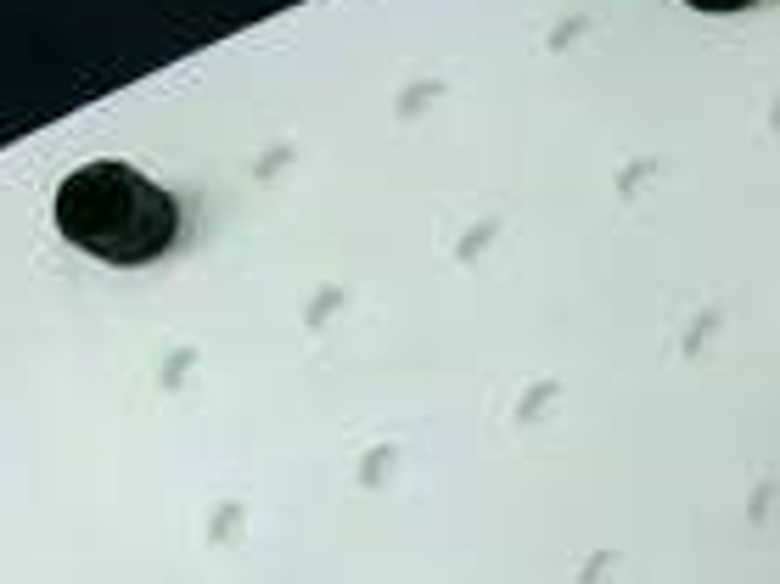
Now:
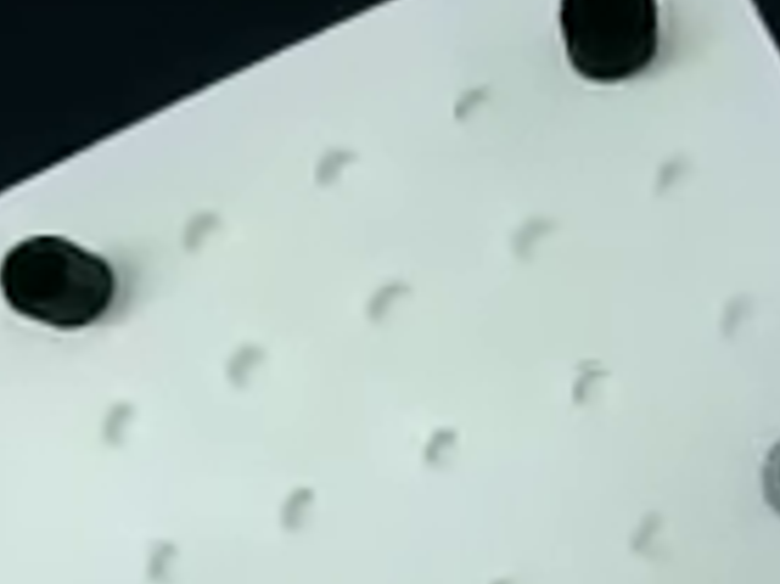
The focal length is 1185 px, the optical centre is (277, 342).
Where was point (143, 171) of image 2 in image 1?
[212, 98]
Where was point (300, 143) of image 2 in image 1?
[383, 72]
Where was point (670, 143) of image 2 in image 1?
out of view
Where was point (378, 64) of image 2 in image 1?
out of view
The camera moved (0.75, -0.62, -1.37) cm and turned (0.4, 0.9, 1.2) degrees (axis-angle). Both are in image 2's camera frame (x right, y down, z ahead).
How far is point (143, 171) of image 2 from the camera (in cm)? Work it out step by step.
In image 1: (212, 98)
Lens distortion: small
With the camera's turn undone = (212, 98) rotated by (-0.4, -0.9, -1.2) degrees = (188, 108)
Shift in y = 108 - 171 = -63 px
Pixels from centre = 108 - 342 = -234 px
Depth = (focal length * move down - pixels from centre * move ahead) / shift = (1185 * (-0.62) - (-234) * (-1.37)) / (-63) = (-734.7 - 320.58) / (-63) = -1055.28 / (-63) = 16.8 cm
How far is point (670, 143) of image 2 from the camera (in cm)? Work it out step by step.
In image 1: out of view, so can't triangulate
Estimated depth: about 14.3 cm
